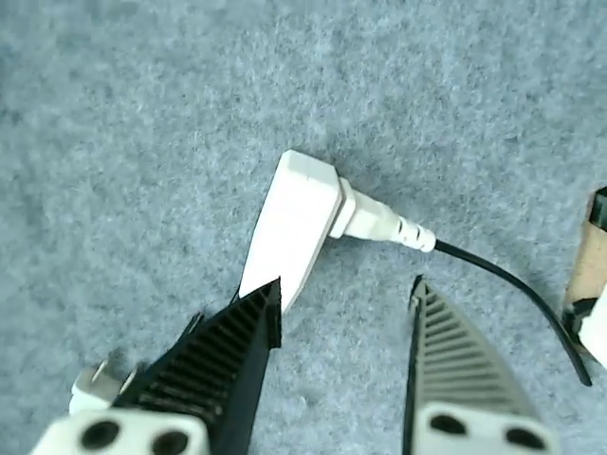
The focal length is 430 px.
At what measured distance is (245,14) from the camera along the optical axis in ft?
0.451

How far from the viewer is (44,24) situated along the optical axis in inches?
5.32

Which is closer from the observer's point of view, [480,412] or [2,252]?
[480,412]

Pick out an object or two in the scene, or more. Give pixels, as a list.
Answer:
- white plug (299, 223)

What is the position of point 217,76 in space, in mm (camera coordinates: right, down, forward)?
(-29, -51, 144)

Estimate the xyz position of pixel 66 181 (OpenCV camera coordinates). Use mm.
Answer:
(-86, -17, 156)

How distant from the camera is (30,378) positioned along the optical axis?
192mm

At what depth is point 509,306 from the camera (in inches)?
7.41

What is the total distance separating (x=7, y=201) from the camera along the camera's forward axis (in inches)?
6.22

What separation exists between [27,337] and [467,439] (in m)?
0.183

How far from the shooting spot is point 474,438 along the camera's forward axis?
0.072 metres

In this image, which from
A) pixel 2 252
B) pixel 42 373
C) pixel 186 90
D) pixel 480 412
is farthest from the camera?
pixel 42 373

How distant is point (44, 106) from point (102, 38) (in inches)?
1.24

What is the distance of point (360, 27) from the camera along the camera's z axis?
0.460 feet

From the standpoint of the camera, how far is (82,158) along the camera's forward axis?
0.501ft

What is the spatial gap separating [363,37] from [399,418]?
0.175 m

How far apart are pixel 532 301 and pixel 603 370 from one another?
6.2 centimetres
